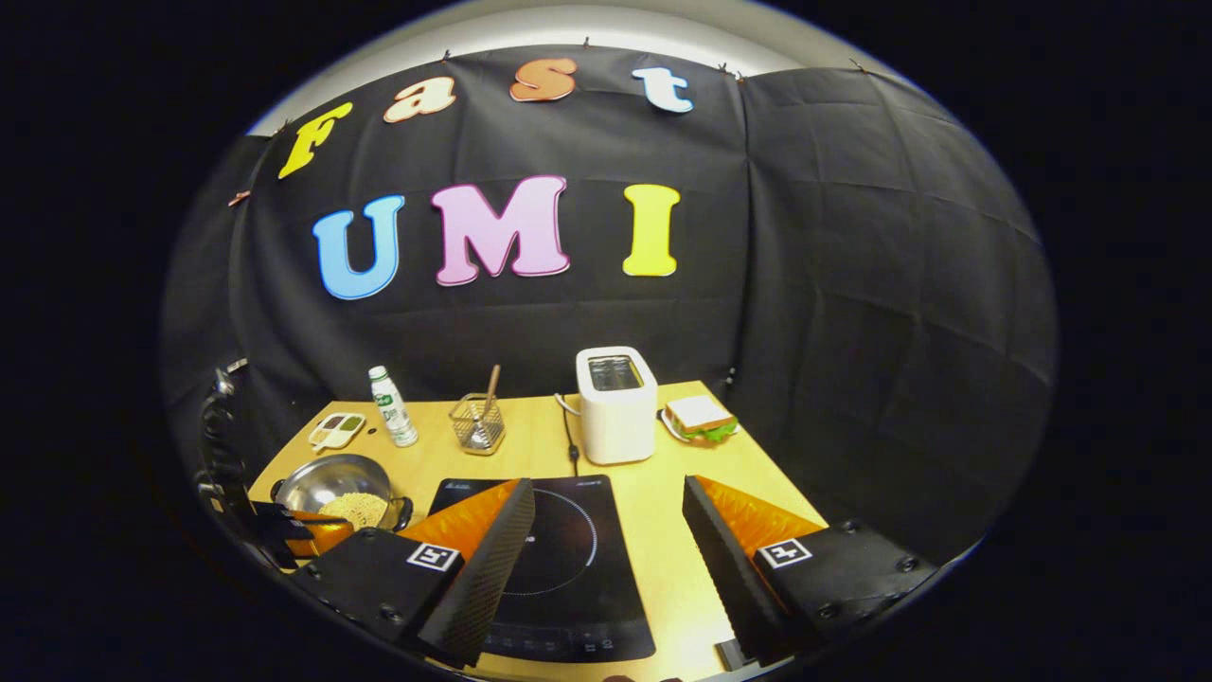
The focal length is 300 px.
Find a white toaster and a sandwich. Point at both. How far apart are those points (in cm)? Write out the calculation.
White toaster: pixel (616, 382), depth ≈ 51.0 cm
Sandwich: pixel (696, 418), depth ≈ 55.1 cm
Difference across the image ≈ 17.7 cm
Depth difference = 55.1 - 51.0 = 4.1 cm
Distance = √(difference across the image² + depth difference²) = √(17.7² + 4.1²) = 18.2 cm
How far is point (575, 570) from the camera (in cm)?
25.5
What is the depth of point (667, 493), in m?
0.42
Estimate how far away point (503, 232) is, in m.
0.73
